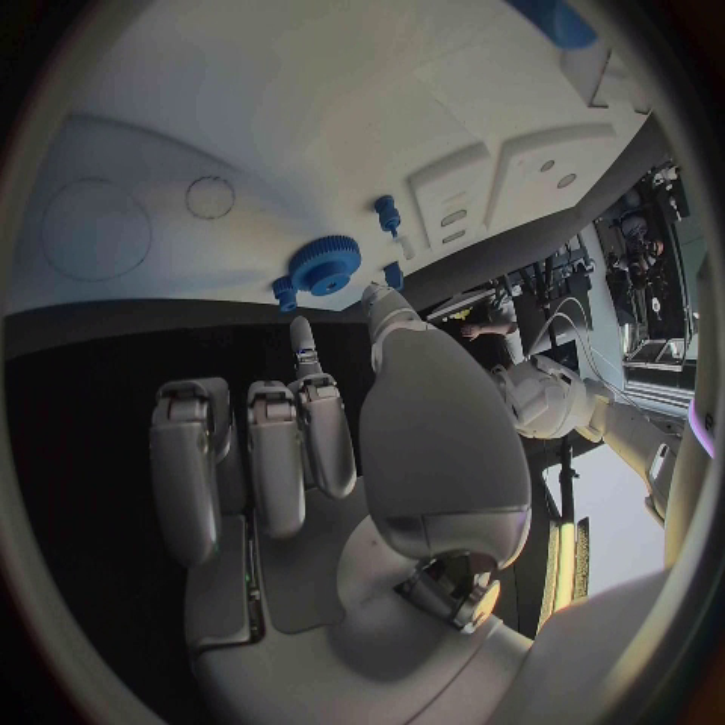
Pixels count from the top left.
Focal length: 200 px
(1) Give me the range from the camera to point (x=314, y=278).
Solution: 15.3 cm, roughly.
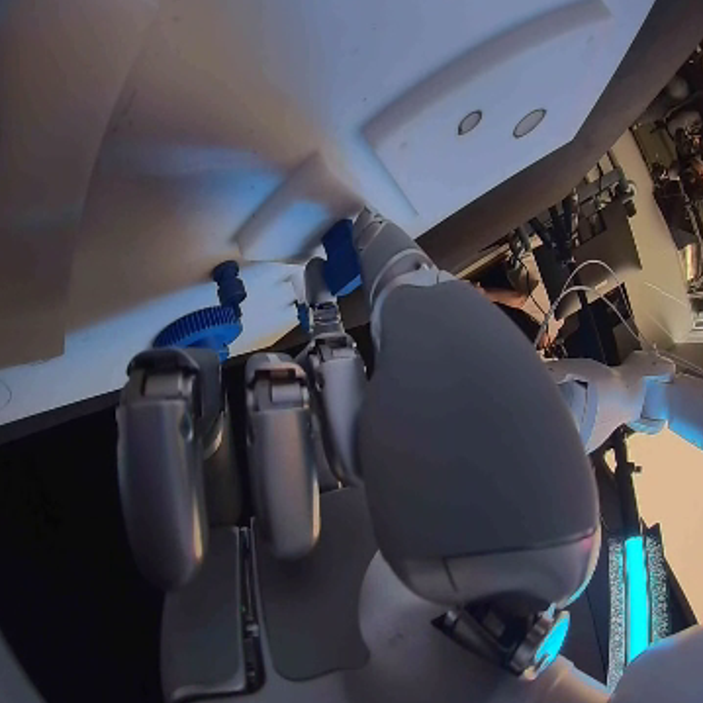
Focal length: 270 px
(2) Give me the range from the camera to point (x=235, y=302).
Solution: 12.4 cm, roughly.
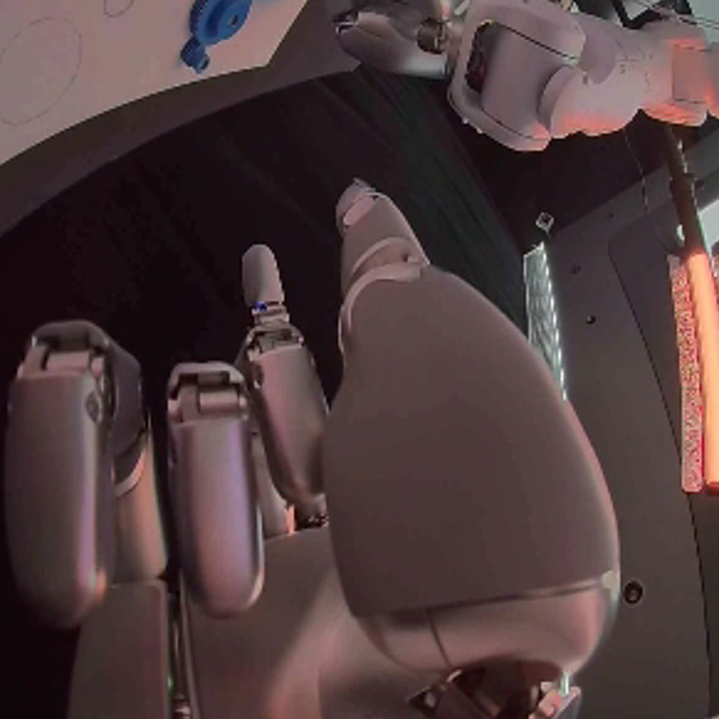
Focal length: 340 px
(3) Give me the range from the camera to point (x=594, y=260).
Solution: 197.1 cm, roughly.
